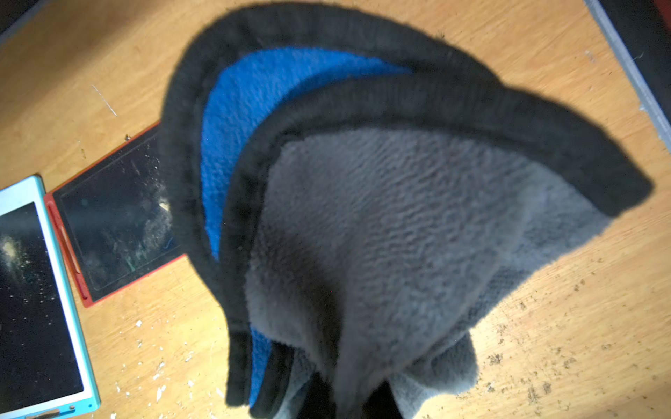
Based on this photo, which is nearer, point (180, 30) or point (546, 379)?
point (546, 379)

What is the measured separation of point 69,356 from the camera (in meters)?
0.290

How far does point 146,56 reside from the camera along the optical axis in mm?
273

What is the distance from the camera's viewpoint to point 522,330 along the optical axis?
21.8 cm

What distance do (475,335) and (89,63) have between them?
20.33 inches

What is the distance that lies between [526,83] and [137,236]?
433 mm

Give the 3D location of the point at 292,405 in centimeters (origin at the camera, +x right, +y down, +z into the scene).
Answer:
(-1.6, 6.8, 8.8)

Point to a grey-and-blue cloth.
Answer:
[362,236]

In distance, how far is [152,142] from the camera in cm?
27.1

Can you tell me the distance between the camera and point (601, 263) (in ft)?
0.680

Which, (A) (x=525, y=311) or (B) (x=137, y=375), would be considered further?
(B) (x=137, y=375)

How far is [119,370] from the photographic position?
0.928 feet

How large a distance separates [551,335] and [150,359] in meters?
0.423

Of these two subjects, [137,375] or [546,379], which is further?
[137,375]

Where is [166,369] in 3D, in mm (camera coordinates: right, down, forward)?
(-197, 174, 272)

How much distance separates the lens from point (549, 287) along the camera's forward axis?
21.4 cm

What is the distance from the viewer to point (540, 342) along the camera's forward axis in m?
0.216

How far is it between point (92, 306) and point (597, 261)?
21.36 inches
